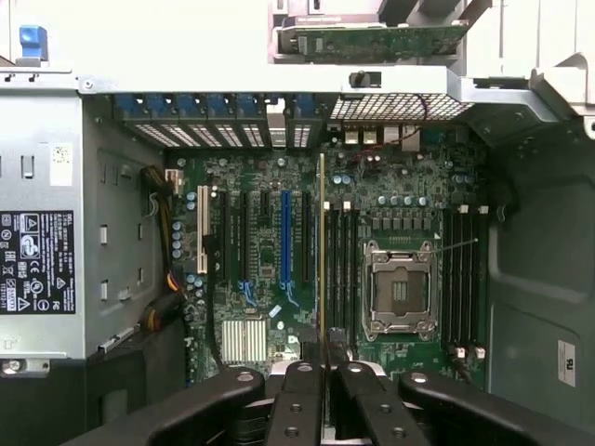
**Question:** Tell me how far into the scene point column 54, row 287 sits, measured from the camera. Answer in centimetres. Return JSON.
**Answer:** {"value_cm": 22.2}

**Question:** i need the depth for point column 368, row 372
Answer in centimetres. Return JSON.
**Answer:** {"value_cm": 10.8}

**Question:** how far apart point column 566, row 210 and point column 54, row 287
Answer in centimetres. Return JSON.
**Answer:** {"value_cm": 35.8}

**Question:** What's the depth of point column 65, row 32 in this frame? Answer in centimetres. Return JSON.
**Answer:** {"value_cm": 37.9}

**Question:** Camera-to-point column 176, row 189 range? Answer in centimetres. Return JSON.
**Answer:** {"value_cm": 34.4}

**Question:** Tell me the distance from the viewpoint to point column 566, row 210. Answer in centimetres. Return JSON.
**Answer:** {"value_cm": 27.2}

